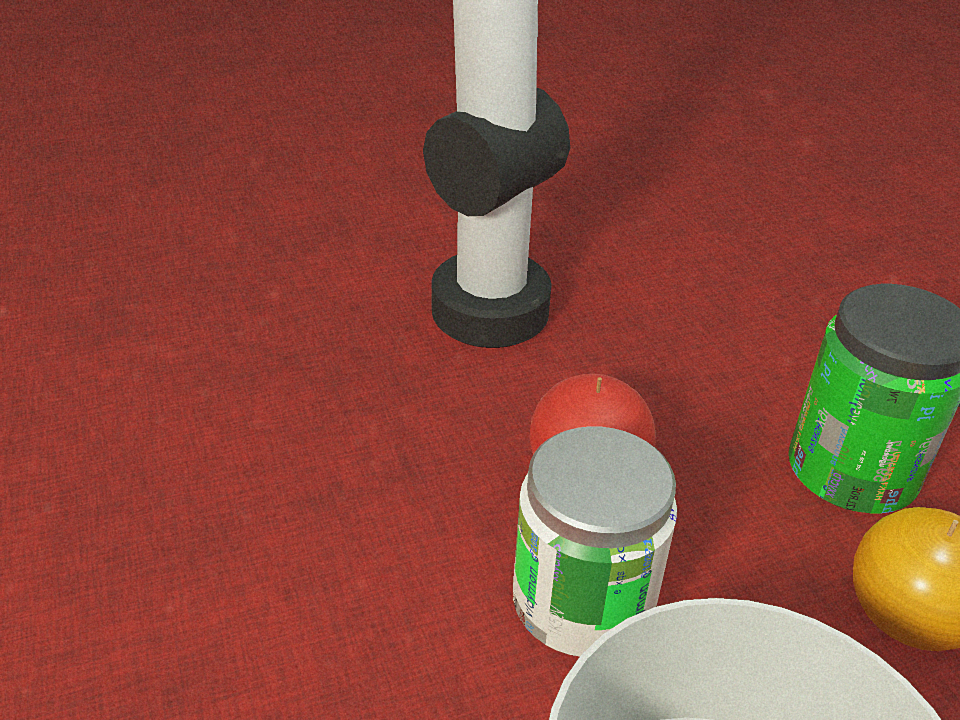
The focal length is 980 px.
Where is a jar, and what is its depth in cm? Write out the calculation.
Pixel: (879, 398)
Edges: (847, 509), (917, 288)
Size in the image = sqrt((917 - 847)^2 + (509 - 288)^2) = 232 px
Real size: about 14.2 cm
Distance = focal length * real size / size in the image = 980 * 14.2 / 232 = 60.0 cm
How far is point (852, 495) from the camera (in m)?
0.610
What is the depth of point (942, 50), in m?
1.237
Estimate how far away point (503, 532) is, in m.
0.603
